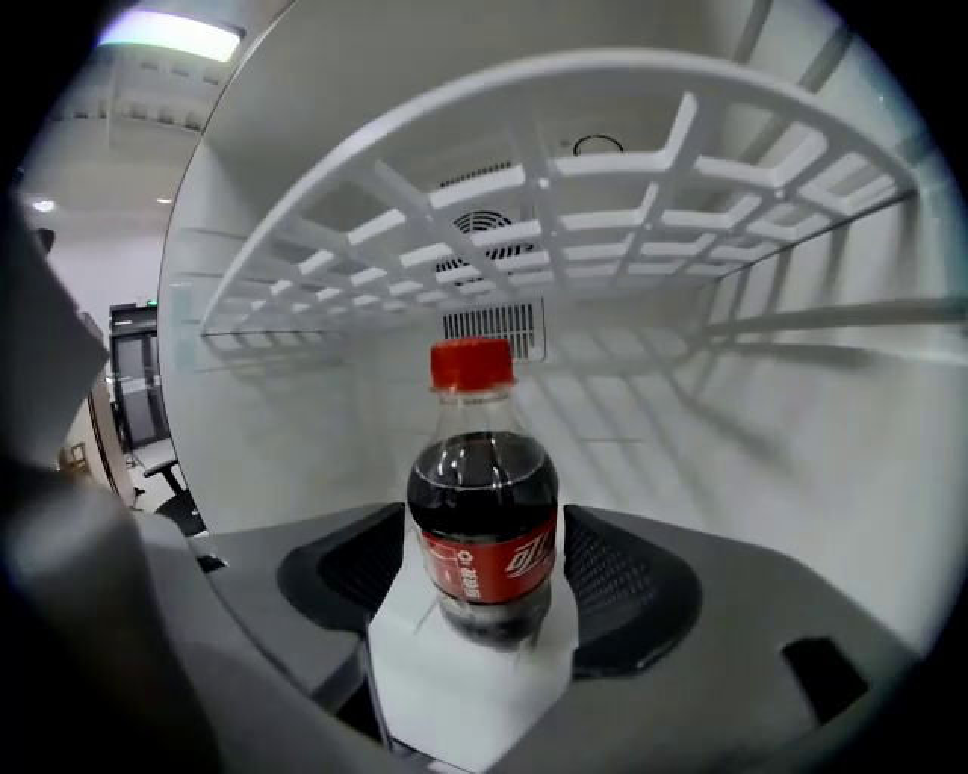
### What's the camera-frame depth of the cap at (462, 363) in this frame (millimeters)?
72 mm

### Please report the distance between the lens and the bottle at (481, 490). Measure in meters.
0.051 m

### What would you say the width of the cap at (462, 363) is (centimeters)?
1.7 cm

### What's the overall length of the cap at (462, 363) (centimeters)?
2.7 cm

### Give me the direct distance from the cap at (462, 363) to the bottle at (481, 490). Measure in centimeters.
3.9 cm

